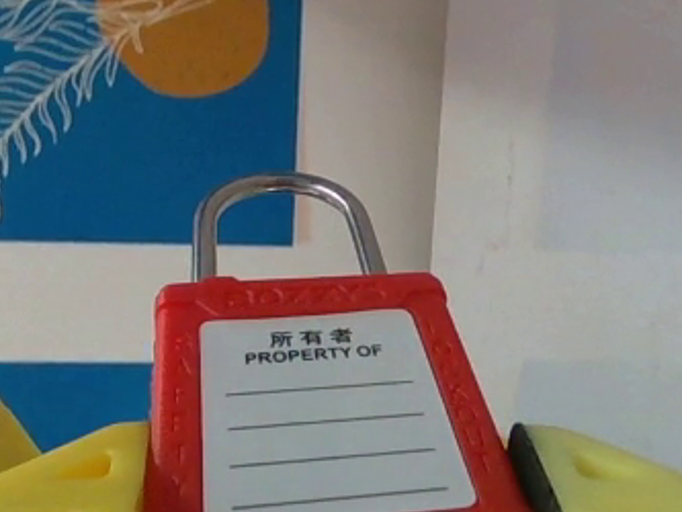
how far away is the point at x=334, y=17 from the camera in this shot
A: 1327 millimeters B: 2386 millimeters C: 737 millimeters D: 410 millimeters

C: 737 millimeters

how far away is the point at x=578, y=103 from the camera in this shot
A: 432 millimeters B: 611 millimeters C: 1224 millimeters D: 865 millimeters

A: 432 millimeters

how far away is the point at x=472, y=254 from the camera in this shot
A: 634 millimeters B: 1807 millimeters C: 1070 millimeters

A: 634 millimeters

